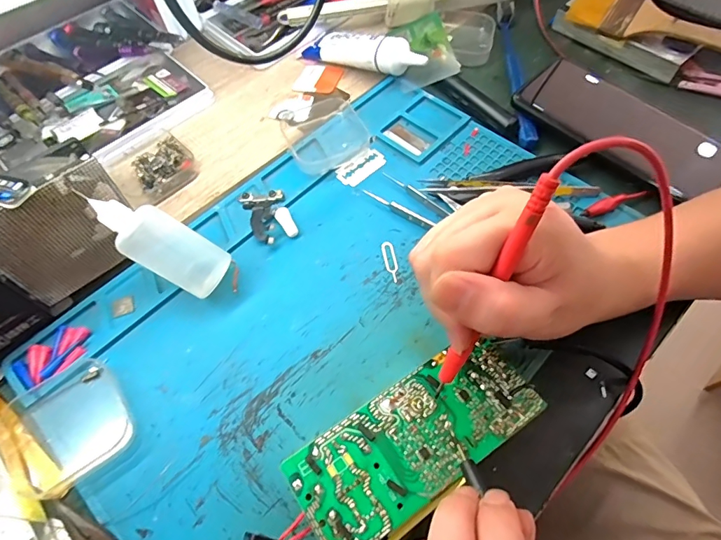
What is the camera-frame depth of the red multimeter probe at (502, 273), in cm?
19.4
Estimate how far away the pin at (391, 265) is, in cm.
30.7
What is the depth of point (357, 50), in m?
0.394
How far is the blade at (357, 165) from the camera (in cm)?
35.2
